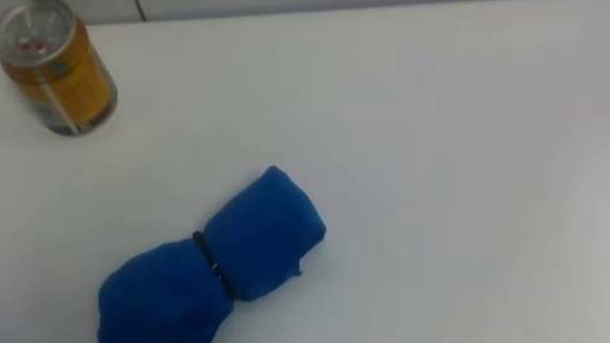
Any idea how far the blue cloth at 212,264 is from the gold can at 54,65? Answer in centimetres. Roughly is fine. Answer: I'd say 17 centimetres.
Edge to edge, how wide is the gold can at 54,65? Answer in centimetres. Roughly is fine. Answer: Something like 6 centimetres.
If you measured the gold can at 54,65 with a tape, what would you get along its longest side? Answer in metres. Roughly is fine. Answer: It's about 0.10 metres long.
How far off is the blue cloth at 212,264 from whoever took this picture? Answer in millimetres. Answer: Roughly 470 millimetres.
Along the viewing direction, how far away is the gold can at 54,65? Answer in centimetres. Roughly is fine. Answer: Estimated at 50 centimetres.
